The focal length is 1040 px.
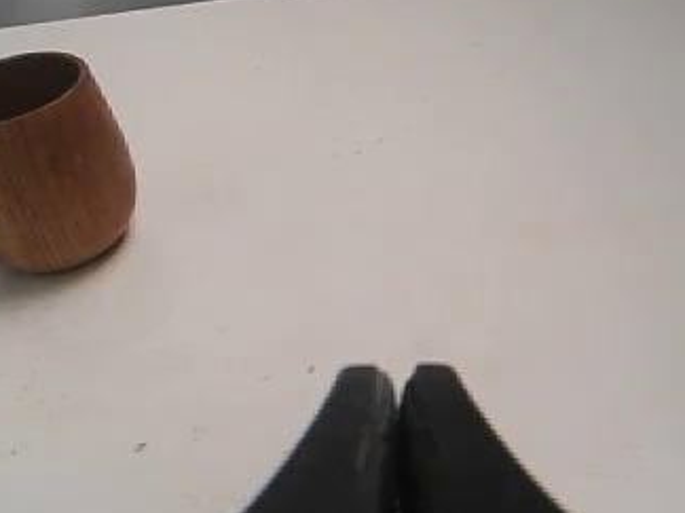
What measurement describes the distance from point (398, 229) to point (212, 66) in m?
0.202

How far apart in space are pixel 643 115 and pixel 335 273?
0.176 m

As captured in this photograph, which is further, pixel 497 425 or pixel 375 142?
pixel 375 142

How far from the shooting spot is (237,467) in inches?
13.88

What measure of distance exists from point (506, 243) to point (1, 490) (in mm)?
211

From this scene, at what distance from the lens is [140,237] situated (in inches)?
18.45

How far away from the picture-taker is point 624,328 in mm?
378

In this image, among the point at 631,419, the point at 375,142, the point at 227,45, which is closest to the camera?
the point at 631,419

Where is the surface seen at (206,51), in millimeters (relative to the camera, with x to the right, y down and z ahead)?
(-80, -121, 613)

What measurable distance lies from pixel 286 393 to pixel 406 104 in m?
0.207

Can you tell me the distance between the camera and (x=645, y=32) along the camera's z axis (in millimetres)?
554

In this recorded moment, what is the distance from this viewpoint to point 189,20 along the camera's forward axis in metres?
0.653

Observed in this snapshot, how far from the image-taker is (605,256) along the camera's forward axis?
41.1 centimetres

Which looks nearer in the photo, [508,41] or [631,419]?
[631,419]

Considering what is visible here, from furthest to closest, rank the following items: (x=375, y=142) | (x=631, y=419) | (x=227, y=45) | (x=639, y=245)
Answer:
(x=227, y=45), (x=375, y=142), (x=639, y=245), (x=631, y=419)

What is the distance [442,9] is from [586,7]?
84mm

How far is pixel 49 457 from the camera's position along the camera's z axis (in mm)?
370

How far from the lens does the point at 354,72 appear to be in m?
0.566

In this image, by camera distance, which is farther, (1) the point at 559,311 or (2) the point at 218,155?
(2) the point at 218,155

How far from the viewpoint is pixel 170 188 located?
19.55 inches

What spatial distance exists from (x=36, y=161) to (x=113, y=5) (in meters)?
0.476

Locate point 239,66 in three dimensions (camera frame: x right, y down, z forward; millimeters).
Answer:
(-58, -108, 589)

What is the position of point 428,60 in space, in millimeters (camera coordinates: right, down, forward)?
(47, -108, 565)
